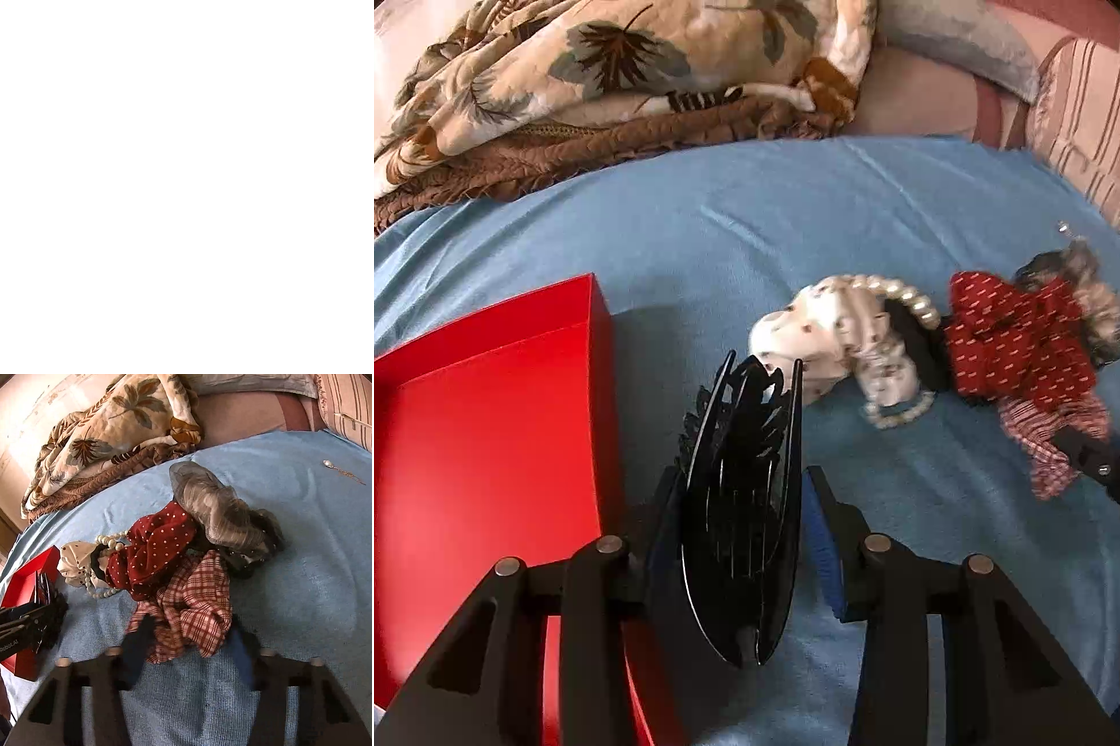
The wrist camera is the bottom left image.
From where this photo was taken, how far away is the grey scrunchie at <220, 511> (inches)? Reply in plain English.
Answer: The grey scrunchie at <220, 511> appears at a camera distance of 3.6 inches.
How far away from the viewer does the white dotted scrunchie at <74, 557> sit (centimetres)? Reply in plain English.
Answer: The distance from the camera to the white dotted scrunchie at <74, 557> is 17.4 centimetres.
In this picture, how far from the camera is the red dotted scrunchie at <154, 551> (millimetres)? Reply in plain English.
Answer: The red dotted scrunchie at <154, 551> appears at a camera distance of 114 millimetres.
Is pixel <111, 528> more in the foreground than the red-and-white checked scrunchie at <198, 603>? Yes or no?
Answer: No
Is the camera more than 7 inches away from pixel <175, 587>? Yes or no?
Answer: No
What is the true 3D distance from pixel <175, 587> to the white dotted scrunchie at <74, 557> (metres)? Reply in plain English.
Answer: A string stretched from pixel <175, 587> to the white dotted scrunchie at <74, 557> would measure 0.137 metres.
